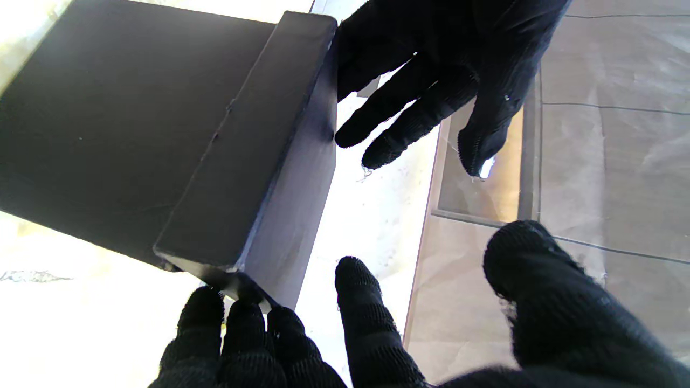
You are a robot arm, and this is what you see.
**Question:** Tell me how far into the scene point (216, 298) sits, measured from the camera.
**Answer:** Roughly 5 inches

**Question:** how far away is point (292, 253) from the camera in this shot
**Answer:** Roughly 6 inches

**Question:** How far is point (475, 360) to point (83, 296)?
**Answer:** Roughly 18 inches

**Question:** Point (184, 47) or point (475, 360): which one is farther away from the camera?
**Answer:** Point (475, 360)

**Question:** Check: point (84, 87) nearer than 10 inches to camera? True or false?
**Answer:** True

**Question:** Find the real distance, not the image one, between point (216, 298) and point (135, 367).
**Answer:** Roughly 14 inches

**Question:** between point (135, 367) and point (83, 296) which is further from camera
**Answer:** Point (135, 367)

